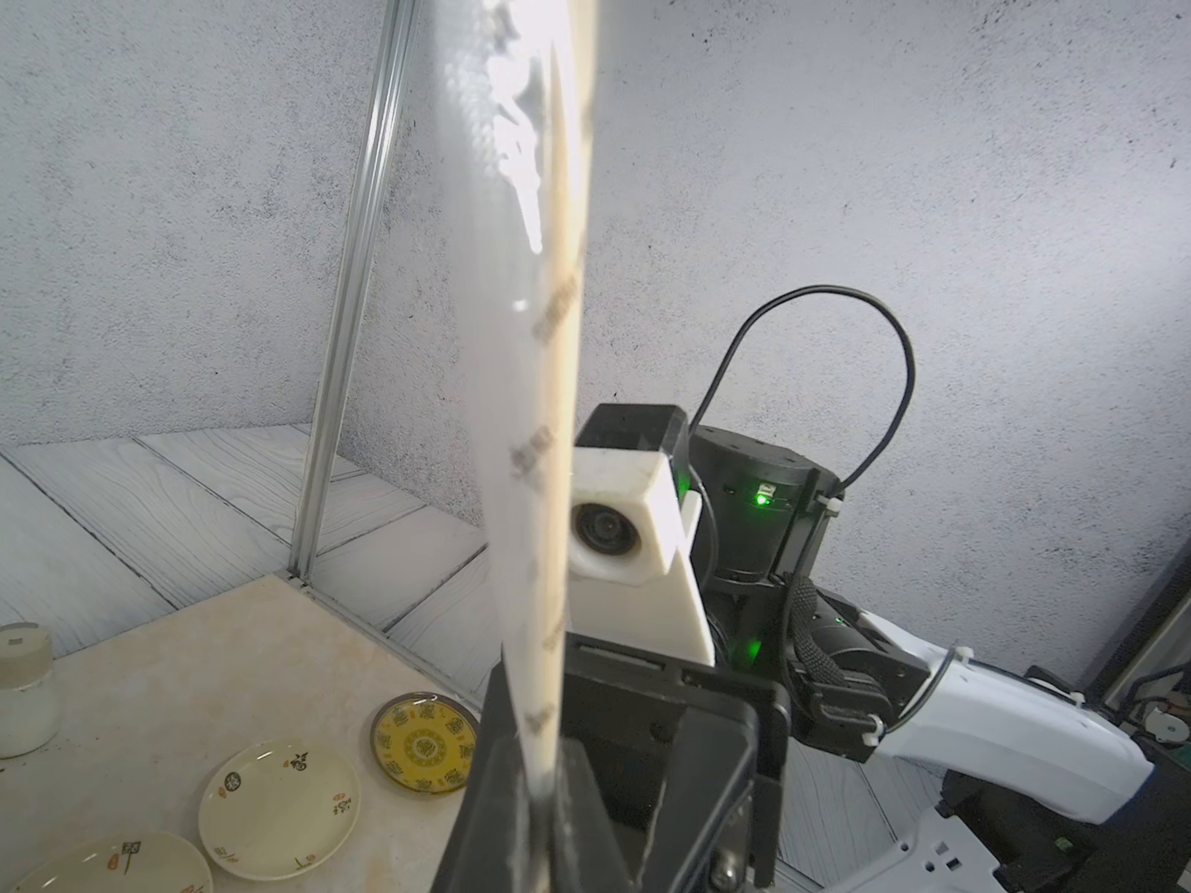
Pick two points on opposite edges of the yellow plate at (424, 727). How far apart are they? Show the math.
True span ≈ 12.0 cm
Edges: (410, 788), (434, 693)
Span in the image = √((434 - 410)² + (788 - 693)²) = 98 px
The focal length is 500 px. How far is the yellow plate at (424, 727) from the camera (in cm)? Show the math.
Depth = focal length × true span / span in the image = 500 × 12.0 / 98 = 61.2 cm
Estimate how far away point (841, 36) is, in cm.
50.7
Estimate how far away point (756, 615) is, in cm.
23.5
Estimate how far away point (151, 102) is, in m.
0.483
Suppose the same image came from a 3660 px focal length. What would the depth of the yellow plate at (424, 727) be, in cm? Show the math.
Depth = focal length × true span / span in the image = 3660 × 12.0 / 98 = 448.2 cm
